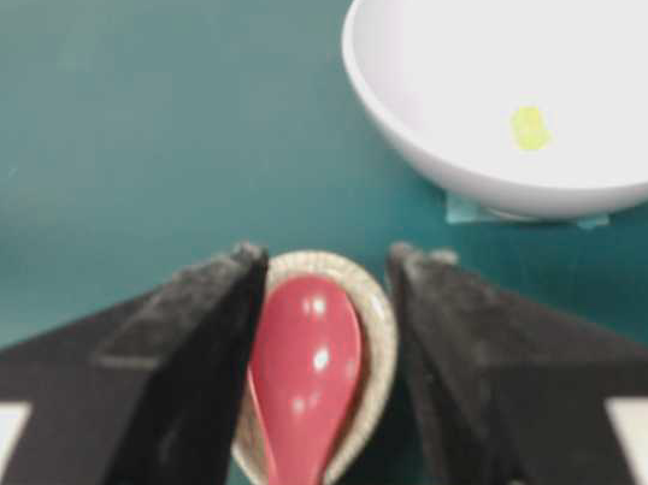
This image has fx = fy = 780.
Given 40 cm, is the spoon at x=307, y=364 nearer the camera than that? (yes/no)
yes
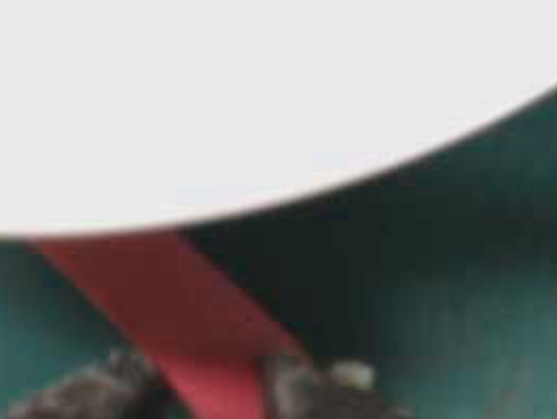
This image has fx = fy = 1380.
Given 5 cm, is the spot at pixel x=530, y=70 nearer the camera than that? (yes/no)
no
